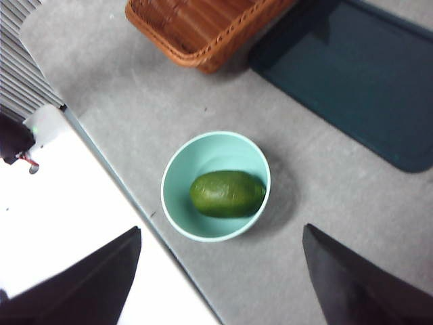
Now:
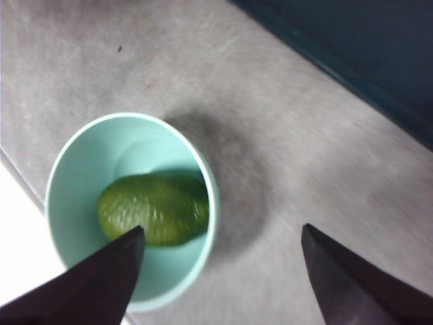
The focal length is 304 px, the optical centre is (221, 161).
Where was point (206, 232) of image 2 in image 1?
[258, 210]
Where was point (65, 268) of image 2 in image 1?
[170, 219]
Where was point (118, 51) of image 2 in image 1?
[204, 110]
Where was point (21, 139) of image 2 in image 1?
[128, 159]
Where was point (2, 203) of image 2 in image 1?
[105, 200]
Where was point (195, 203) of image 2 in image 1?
[256, 185]
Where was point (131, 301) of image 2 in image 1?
[212, 239]
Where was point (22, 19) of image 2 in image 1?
[141, 90]
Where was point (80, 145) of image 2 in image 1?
[186, 151]
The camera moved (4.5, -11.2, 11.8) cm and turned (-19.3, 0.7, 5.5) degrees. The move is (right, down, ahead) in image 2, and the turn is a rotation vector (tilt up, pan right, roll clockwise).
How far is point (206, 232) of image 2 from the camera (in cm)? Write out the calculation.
Same point in image 1: (258, 210)
Lens distortion: small
Without the rotation = (258, 210) rotated by (19.3, -0.7, -5.5) degrees = (254, 103)
Shift in y = 103 − 232 = -129 px
Pixels from centre = 103 − 161 = -58 px
Depth = (focal length × move down − pixels from centre × move ahead) ÷ shift = (304 × (-11.2) − (-58) × 11.8) ÷ (-129) = (-3404.8 − (-684.4)) ÷ (-129) = -2720.4 ÷ (-129) = 21.1 cm
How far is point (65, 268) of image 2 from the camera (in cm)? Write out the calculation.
Same point in image 1: (170, 219)
Lens distortion: small
Without the rotation = (170, 219) rotated by (19.3, -0.7, -5.5) degrees = (167, 121)
Shift in y = 121 − 268 = -147 px
Pixels from centre = 121 − 161 = -40 px
Depth = (focal length × move down − pixels from centre × move ahead) ÷ shift = (304 × (-11.2) − (-40) × 11.8) ÷ (-147) = (-3404.8 − (-472)) ÷ (-147) = -2932.8 ÷ (-147) = 20.0 cm
